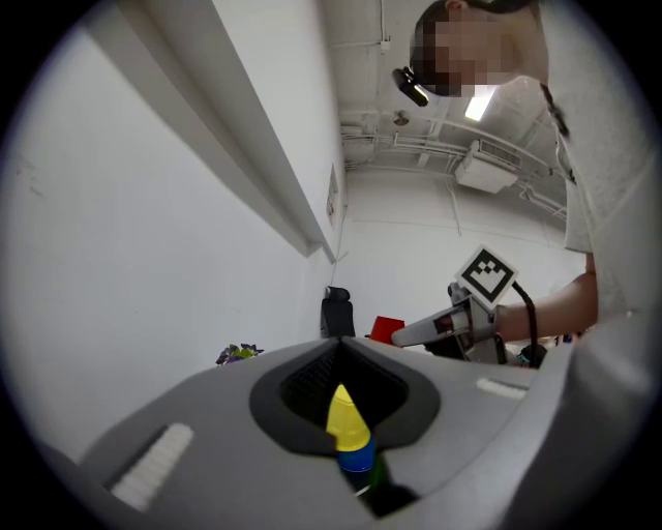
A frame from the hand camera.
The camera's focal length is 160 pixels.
Query: Given pixel (340,200) and pixel (323,189), return the one closer to the camera.
Result: Of the two, pixel (340,200) and pixel (323,189), the one nearest the camera is pixel (323,189).
Query: How far is pixel (401,261) from me, looking through this camera? I need it in metres.
Result: Pixel (401,261) sits 1.91 meters from the camera.
Query: Is pixel (349,206) nearer to the point the photo was taken from than pixel (429,345)?
Result: nope
Query: Would you say pixel (358,274) lies more than 2.8 meters from where the camera is?
Result: nope
